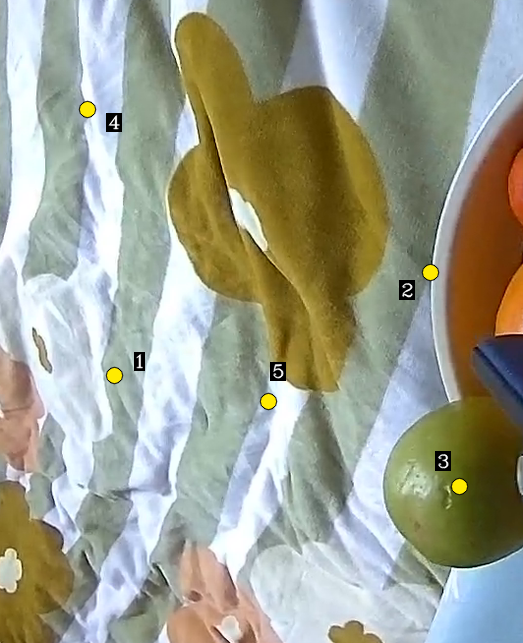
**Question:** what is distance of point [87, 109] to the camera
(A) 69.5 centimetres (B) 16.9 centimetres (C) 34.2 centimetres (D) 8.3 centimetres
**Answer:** (A)

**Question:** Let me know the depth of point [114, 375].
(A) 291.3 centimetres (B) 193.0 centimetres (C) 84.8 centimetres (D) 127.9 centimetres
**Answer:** (C)

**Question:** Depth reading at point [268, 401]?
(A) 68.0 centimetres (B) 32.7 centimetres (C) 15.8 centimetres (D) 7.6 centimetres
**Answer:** (A)

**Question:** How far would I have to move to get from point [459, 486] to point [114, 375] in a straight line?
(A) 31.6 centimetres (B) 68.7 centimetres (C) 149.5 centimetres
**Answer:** (B)

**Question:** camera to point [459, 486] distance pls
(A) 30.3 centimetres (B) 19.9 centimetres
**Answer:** (B)

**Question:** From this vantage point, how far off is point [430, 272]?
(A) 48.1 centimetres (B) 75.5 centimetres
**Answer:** (A)

